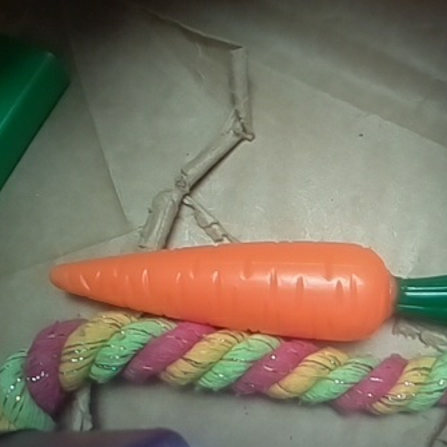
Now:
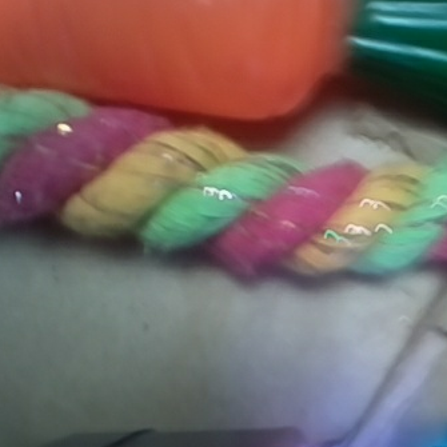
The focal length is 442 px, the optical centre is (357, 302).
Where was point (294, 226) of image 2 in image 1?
[372, 395]
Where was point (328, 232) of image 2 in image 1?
[388, 398]
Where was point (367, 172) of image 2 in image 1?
[406, 364]
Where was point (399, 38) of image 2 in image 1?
[421, 302]
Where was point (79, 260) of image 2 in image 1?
[260, 405]
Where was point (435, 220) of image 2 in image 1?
[439, 390]
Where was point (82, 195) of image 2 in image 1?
[279, 384]
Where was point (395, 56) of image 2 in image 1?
[419, 310]
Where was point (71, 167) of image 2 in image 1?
[276, 374]
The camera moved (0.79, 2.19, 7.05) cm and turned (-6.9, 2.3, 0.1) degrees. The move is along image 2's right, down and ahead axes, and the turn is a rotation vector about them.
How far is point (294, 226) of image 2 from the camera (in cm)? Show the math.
In image 1: (372, 395)
Lens distortion: small
Corrected for the turn = (372, 395) rotated by (6.9, -2.3, -0.1) degrees = (354, 340)
Disparity in y = 340 - 226 = 114 px
Pixels from centre = 340 - 302 = 38 px
Depth = (focal length * move down - pixels from centre * move ahead) / disparity = (442 * 2.19 - 38 * 7.05) / 114 = (967.98 - 267.9) / 114 = 700.08 / 114 = 6.1 cm
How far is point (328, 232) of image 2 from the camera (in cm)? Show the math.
In image 1: (388, 398)
Lens distortion: small
Corrected for the turn = (388, 398) rotated by (6.9, -2.3, -0.1) degrees = (370, 343)
Disparity in y = 343 - 232 = 111 px
Pixels from centre = 343 - 302 = 41 px
Depth = (focal length * move down - pixels from centre * move ahead) / disparity = (442 * 2.19 - 41 * 7.05) / 111 = (967.98 - 289.05) / 111 = 678.93 / 111 = 6.1 cm
